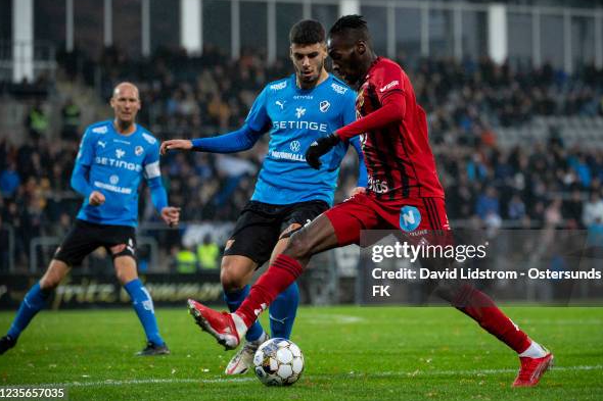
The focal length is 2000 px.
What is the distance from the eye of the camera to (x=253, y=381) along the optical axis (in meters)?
14.6

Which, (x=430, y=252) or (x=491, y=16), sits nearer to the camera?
(x=430, y=252)

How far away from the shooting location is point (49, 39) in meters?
60.1

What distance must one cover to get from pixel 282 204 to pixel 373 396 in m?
3.04

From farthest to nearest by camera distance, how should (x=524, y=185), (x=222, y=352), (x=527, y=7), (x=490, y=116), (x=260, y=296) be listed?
(x=527, y=7), (x=490, y=116), (x=524, y=185), (x=222, y=352), (x=260, y=296)

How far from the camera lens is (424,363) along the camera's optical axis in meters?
17.3

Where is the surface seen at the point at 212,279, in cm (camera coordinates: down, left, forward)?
(157, 178, 3978)

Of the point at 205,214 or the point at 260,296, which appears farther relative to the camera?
the point at 205,214

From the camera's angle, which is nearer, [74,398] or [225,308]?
[74,398]

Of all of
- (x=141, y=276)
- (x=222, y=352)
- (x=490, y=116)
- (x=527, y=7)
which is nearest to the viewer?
(x=222, y=352)

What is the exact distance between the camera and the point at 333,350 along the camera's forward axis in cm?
2031

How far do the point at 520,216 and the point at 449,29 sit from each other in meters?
25.5

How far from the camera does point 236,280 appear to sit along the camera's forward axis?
15.3 meters

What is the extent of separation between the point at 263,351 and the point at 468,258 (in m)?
2.75

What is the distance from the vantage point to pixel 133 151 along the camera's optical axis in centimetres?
2085

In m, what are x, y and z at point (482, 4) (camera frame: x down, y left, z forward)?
(-7.21, -6.67, 73.36)

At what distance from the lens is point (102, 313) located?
35943 mm

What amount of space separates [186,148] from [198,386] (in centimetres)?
186

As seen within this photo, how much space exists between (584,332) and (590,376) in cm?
1012

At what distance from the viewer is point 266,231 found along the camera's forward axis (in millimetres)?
15461

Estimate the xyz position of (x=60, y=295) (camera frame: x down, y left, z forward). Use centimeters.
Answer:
(181, 458, 3794)

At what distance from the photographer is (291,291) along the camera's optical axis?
15.8 meters

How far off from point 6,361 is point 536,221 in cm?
3127
